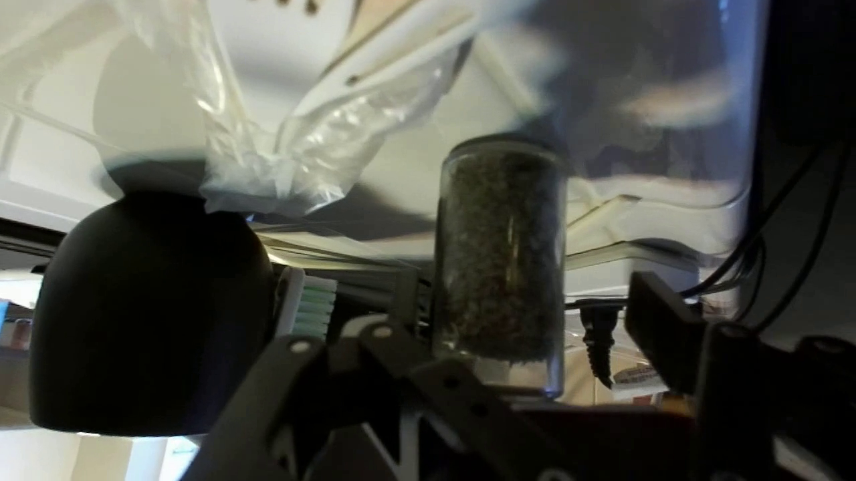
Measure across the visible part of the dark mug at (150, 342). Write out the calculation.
Real span ~ 10.4 cm
Edges: (142, 436), (164, 191)
Span in the image = sqrt((164 - 142)**2 + (436 - 191)**2) = 246 px
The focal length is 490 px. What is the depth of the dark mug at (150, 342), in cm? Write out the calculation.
Depth = focal length * real span / span in the image = 490 * 10.4 / 246 = 20.7 cm
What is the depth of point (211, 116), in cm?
12.5
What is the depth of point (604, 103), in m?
0.123
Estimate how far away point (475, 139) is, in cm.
14.8
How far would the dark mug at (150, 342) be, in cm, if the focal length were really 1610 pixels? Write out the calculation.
Depth = focal length * real span / span in the image = 1610 * 10.4 / 246 = 68.1 cm
